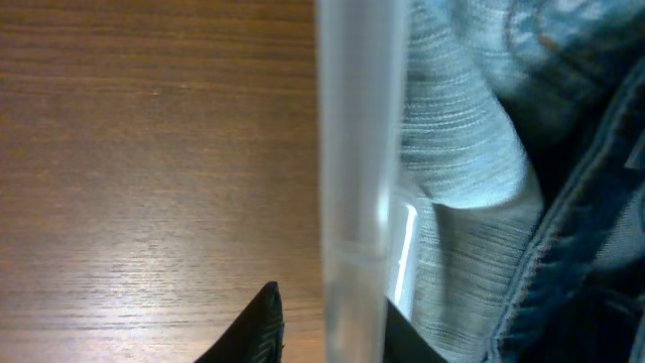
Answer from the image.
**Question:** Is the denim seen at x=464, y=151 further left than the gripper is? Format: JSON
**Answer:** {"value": false}

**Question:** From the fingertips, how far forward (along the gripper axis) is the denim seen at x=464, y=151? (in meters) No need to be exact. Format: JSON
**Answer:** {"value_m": 0.09}

